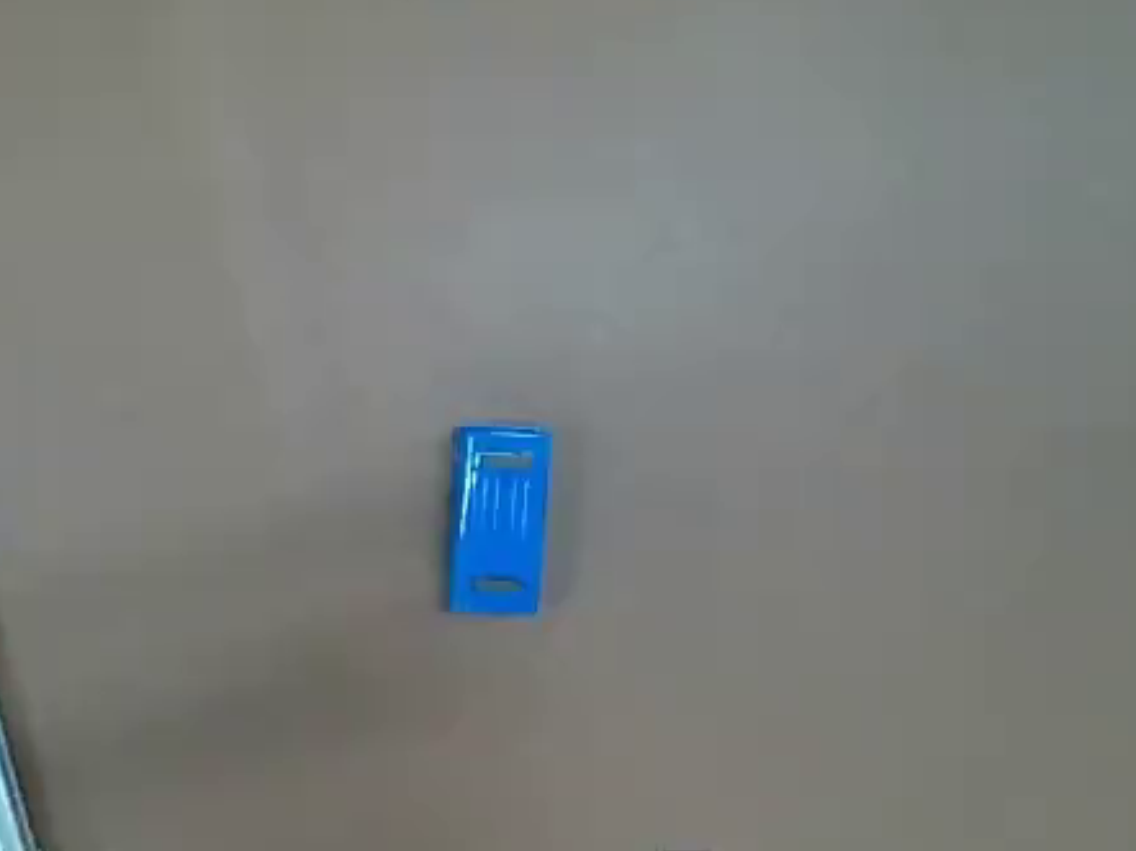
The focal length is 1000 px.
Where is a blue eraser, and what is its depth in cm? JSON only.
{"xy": [499, 458], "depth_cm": 56.9}
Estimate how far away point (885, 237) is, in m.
0.584
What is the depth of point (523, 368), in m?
0.595
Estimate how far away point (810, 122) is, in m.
0.576
